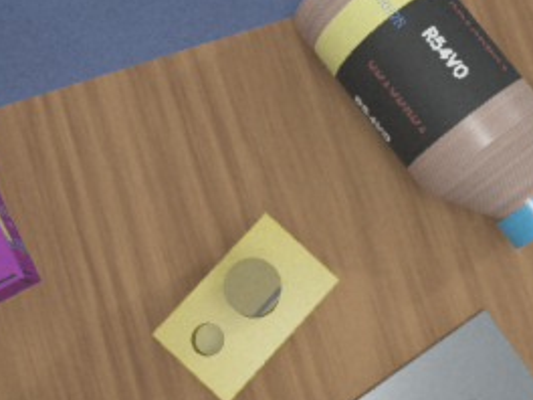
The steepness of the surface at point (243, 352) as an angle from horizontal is 0°.
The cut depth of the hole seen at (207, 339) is 0.7 inches.
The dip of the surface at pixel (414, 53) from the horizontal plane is 15°.
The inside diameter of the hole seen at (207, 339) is 0.5 inches.
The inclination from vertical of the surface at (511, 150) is 57°.
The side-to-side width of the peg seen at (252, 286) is 0.7 inches.
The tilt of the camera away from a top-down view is 9°.
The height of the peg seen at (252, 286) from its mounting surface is 1.5 inches.
